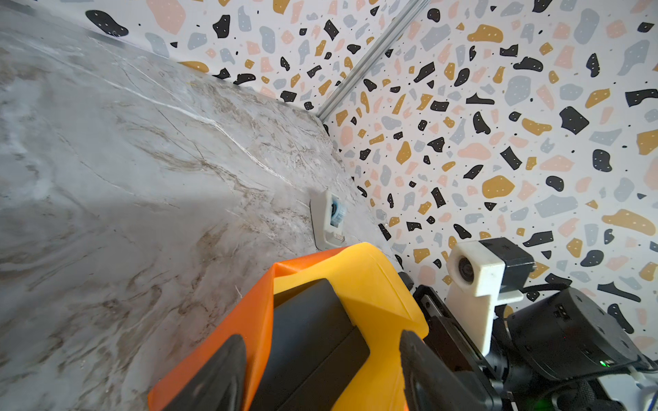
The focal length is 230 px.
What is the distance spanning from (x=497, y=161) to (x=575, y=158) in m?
0.136

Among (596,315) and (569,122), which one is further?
(569,122)

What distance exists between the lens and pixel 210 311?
0.265 m

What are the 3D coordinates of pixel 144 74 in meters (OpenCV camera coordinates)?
(-0.282, -0.205, 0.360)

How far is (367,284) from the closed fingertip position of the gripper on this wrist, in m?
0.100

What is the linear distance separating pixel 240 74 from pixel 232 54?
0.049 meters

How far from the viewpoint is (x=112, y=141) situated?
0.279 meters

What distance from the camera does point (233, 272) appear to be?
0.306 metres

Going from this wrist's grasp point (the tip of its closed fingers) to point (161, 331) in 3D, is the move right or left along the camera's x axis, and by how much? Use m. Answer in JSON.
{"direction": "left", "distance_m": 0.160}

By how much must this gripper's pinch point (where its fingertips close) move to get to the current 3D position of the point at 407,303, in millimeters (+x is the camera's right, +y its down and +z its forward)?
(64, 15, 83)

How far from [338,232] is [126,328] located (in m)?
0.332

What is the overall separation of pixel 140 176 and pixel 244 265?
6.46 inches

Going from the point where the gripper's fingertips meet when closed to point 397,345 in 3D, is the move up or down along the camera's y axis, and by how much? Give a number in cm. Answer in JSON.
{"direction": "down", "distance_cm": 4.4}

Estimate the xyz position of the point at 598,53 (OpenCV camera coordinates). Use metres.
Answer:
(0.555, -0.307, 0.469)

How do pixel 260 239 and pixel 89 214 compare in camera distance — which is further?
pixel 260 239

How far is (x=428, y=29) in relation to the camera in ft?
2.061

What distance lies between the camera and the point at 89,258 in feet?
0.702

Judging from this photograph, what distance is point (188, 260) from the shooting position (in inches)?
10.81

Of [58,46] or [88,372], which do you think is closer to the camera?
[88,372]

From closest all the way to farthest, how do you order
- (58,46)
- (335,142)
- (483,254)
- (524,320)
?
(483,254) < (524,320) < (58,46) < (335,142)

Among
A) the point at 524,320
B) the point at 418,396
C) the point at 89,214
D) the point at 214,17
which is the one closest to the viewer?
the point at 418,396

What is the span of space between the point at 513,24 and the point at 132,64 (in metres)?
0.781

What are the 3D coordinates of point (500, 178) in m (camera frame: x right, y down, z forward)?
(0.443, -0.083, 0.580)

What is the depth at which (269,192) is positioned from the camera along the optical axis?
1.409 feet

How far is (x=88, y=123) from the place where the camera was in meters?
0.269

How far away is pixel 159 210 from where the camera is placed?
0.279 metres

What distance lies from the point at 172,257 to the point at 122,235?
51mm
